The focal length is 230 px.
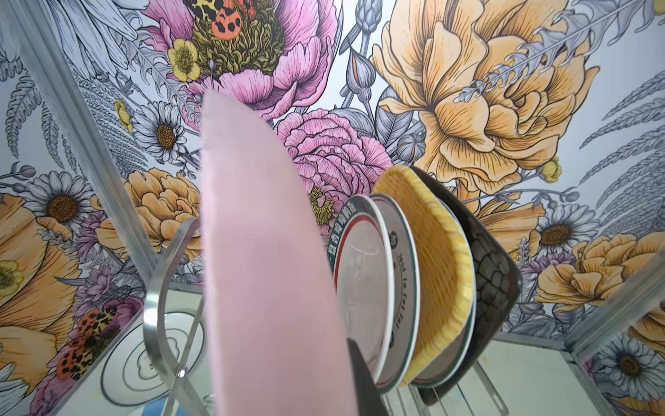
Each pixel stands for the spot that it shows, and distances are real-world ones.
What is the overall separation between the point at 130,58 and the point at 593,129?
2.618 ft

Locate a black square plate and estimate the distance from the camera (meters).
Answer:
(492, 274), 0.175 meters

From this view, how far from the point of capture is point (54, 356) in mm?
472

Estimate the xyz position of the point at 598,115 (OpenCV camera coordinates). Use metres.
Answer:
(0.432, -0.151, 0.369)

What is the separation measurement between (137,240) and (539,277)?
3.287 ft

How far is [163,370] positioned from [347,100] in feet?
1.37

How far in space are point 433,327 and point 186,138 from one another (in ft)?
1.74

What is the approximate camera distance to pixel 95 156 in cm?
49.8

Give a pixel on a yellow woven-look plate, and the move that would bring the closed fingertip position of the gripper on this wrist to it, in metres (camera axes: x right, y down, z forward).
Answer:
(435, 259), offset (0.095, -0.017, 0.108)

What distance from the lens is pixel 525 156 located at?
41.3 centimetres

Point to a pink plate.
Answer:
(265, 252)

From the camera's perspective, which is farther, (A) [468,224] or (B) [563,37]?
(B) [563,37]

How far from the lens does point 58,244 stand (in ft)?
1.52

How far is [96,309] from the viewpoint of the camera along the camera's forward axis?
1.797 ft

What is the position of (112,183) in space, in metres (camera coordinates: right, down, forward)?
(-0.494, -0.075, 0.537)

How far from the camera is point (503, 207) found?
464 mm

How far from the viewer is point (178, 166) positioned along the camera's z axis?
1.697 ft

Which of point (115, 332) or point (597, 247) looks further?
point (115, 332)

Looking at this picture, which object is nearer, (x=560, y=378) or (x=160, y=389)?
(x=160, y=389)

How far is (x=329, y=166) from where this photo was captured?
472 millimetres
